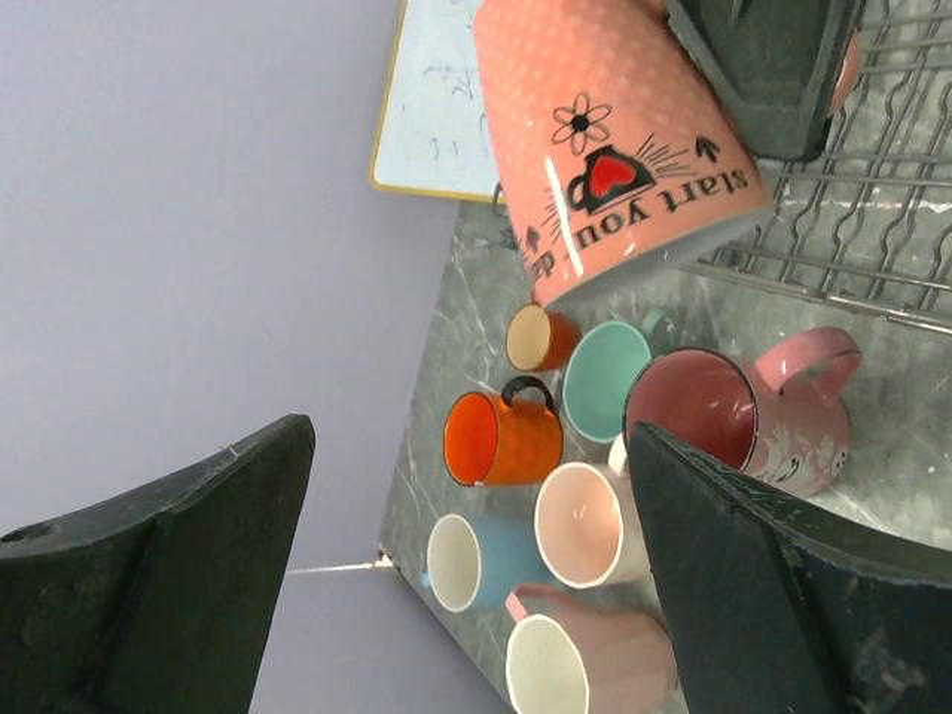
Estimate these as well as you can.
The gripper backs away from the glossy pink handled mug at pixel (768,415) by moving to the left.
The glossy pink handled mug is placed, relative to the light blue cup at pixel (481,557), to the right in this shot.
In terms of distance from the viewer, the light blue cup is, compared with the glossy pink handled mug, farther.
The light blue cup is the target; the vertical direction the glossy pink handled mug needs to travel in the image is down.
